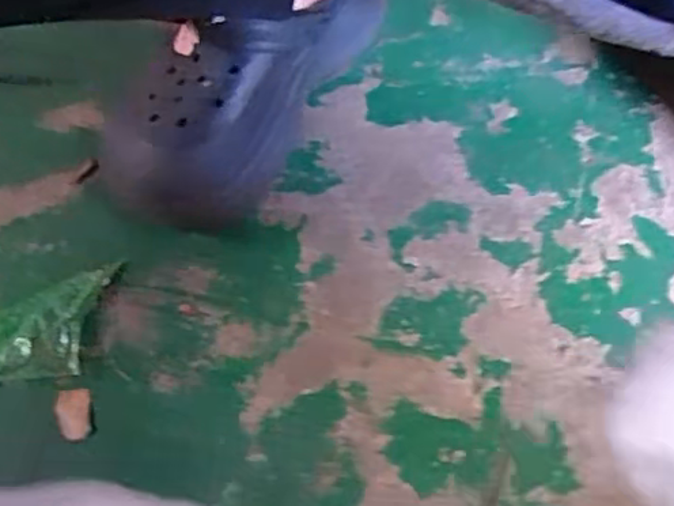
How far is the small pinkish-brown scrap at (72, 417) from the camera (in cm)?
51.5
